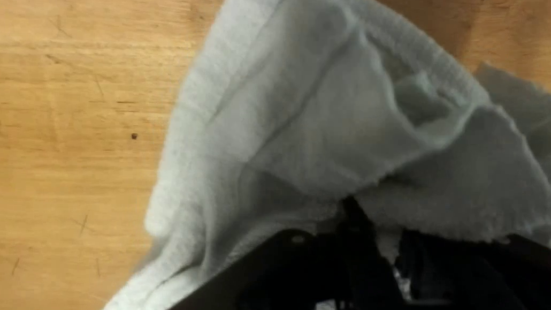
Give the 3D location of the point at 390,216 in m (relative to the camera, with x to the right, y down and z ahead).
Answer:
(0.039, 0.021, 0.132)

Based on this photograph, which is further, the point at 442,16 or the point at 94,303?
the point at 94,303

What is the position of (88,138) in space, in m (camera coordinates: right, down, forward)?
(-0.129, -0.011, 0.282)

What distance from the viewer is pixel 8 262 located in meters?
0.317

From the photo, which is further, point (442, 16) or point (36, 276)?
point (36, 276)

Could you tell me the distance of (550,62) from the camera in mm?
256

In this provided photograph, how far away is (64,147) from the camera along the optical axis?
0.285 m

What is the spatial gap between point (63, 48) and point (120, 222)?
0.128 metres

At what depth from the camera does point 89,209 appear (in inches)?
11.83

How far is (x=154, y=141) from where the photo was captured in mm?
282

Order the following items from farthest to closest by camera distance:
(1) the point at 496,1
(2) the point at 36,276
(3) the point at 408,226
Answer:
(2) the point at 36,276 > (1) the point at 496,1 > (3) the point at 408,226

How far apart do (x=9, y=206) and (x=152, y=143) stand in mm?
119

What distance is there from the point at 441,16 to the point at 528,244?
182 mm

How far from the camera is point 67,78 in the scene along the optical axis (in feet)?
0.880

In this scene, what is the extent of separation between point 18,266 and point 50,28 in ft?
0.612

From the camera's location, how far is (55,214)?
11.92 inches

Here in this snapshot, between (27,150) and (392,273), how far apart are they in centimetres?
27.9

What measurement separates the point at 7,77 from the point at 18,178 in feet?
0.237

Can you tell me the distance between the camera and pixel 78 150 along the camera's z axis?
11.22 inches

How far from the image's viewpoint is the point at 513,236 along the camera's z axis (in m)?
0.114

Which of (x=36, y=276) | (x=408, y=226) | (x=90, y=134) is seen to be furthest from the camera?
(x=36, y=276)

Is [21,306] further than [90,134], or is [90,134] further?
[21,306]

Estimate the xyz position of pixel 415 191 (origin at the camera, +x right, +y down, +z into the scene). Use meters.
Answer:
(0.048, 0.013, 0.131)
